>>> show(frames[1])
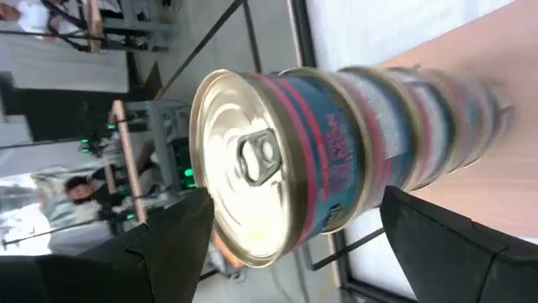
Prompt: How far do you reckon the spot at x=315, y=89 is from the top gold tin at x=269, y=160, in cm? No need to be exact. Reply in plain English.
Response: It's about 4 cm.

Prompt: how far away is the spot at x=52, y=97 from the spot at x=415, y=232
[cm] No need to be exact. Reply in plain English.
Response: ~418 cm

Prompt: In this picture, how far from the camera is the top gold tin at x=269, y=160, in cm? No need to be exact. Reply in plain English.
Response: Roughly 10 cm from the viewpoint.

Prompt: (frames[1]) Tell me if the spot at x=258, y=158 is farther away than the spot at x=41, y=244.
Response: No.

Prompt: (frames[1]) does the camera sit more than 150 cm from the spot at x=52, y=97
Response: Yes.

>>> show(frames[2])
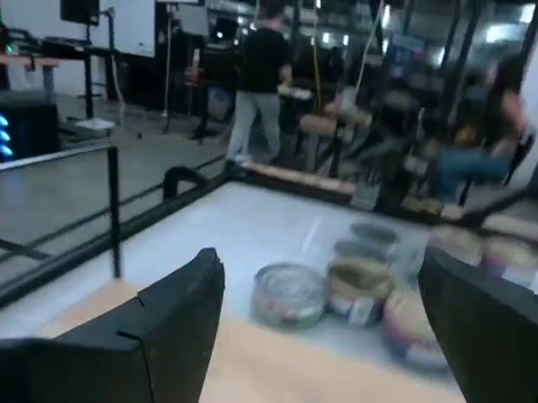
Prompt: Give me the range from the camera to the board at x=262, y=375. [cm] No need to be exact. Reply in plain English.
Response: The board at x=262, y=375 sits about 28 cm away.

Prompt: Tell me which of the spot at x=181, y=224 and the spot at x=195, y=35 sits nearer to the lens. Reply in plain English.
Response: The spot at x=181, y=224, by the look of it.

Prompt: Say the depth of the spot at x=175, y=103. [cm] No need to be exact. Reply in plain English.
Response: The depth is 438 cm.

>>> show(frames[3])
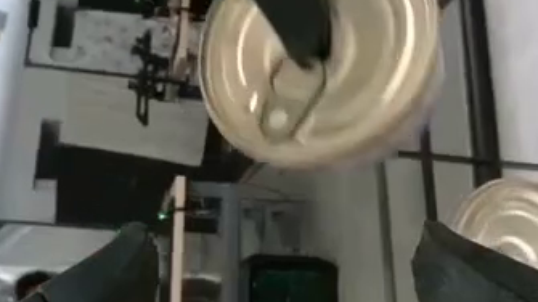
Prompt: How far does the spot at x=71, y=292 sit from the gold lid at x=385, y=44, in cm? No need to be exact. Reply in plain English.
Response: Roughly 13 cm.

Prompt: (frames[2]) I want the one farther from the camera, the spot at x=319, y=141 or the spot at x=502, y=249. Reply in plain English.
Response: The spot at x=319, y=141 is further.

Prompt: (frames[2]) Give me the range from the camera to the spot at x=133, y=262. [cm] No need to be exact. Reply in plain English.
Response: Roughly 47 cm.

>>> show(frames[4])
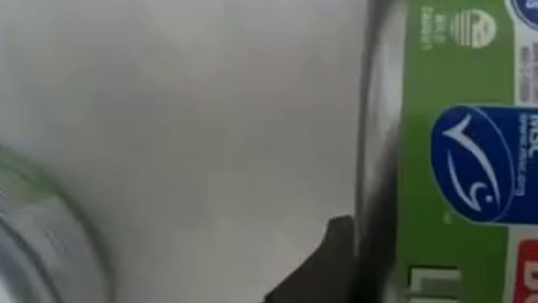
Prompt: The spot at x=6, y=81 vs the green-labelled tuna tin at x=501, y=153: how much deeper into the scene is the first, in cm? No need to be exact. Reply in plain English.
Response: Close to 9 cm.

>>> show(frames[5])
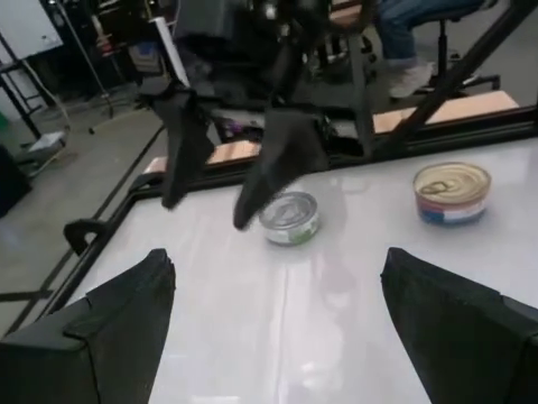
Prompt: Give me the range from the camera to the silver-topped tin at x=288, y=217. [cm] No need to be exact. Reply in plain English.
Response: It's 52 cm away.

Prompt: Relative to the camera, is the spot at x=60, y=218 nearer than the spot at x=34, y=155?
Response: Yes.

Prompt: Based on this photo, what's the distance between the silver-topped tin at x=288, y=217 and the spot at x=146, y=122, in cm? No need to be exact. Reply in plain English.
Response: I'd say 382 cm.

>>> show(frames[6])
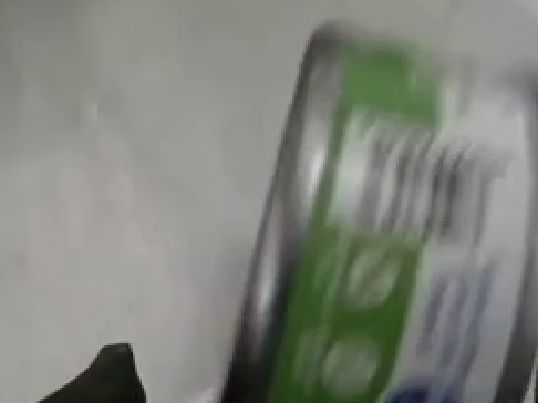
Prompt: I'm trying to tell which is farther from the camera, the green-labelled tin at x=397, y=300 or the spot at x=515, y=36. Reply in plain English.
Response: I think the spot at x=515, y=36.

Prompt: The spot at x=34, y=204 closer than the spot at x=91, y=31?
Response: Yes.

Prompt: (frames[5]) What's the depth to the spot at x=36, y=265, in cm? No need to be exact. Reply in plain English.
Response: It's 222 cm away.

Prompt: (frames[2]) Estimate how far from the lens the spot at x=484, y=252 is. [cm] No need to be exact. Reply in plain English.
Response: It's roughly 56 cm from the lens.

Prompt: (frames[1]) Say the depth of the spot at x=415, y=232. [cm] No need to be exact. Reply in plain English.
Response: Depth: 8 cm.

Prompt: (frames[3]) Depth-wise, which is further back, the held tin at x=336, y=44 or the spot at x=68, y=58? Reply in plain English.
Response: The spot at x=68, y=58 is deeper.

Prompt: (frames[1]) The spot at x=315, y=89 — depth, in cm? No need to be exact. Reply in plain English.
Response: Estimated at 11 cm.

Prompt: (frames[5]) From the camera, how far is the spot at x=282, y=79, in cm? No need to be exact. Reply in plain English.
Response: Estimated at 25 cm.

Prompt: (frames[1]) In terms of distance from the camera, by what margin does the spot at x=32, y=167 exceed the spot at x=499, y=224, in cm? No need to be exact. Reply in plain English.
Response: 282 cm farther.

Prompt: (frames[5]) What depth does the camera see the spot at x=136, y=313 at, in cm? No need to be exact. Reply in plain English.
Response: Close to 7 cm.

